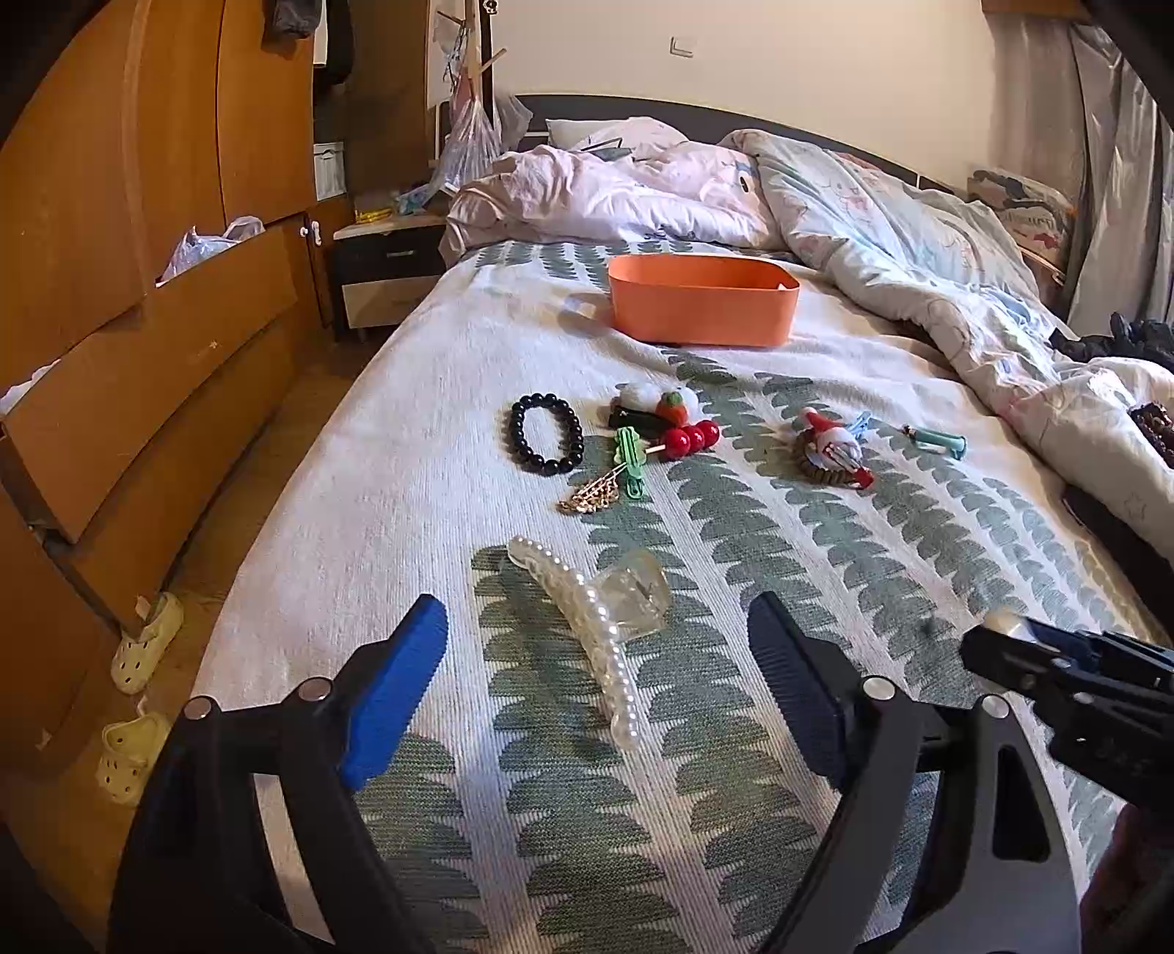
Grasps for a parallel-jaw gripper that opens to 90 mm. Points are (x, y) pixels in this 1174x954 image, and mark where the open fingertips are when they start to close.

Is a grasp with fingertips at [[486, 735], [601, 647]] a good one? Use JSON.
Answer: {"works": false, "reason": "finger_hits_object"}

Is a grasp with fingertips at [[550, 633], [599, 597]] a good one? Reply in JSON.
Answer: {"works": true}

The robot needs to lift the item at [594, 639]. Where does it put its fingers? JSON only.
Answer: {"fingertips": [[534, 619], [598, 587]]}

